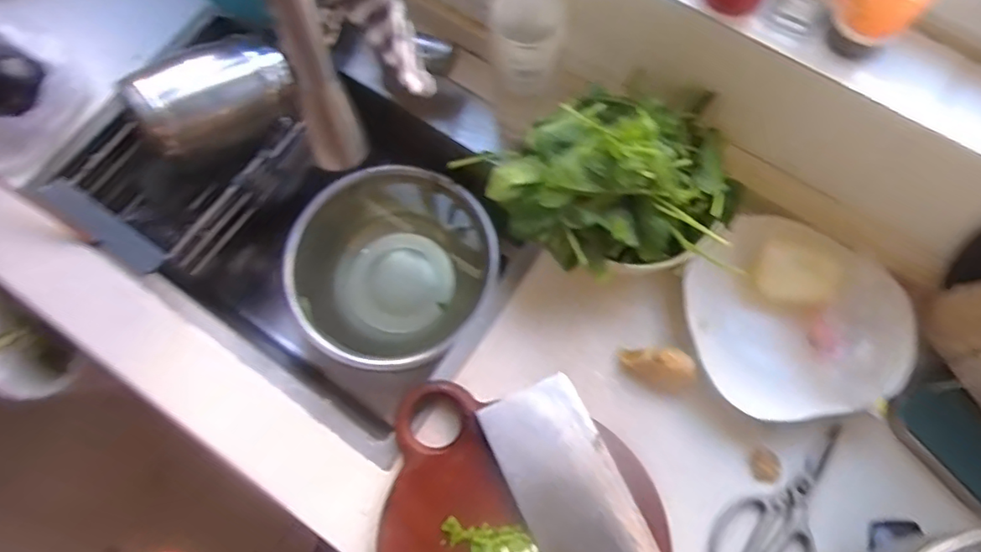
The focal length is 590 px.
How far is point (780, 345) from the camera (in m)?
0.612
